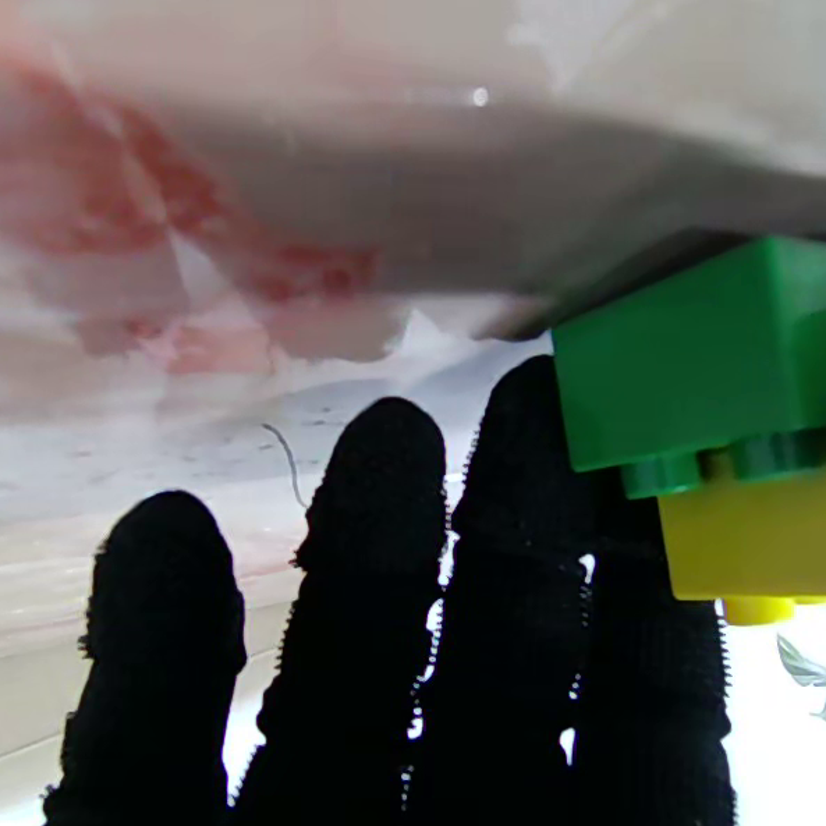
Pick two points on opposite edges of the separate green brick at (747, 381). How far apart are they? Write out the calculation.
True size ≈ 2.4 cm
Edge pixels: (726, 254), (763, 476)
Size in pixels = sqrt((763 - 726)^2 + (476 - 254)^2) = 225 px
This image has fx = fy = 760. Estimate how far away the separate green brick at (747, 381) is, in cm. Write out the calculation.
Distance from the camera = focal length * true size / size in pixels = 760 * 2.4 / 225 = 8.1 cm
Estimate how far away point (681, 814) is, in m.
0.10
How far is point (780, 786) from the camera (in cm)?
70.5
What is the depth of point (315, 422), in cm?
11.6
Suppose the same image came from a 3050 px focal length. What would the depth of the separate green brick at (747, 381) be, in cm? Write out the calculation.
Distance from the camera = focal length * true size / size in pixels = 3050 * 2.4 / 225 = 32.5 cm
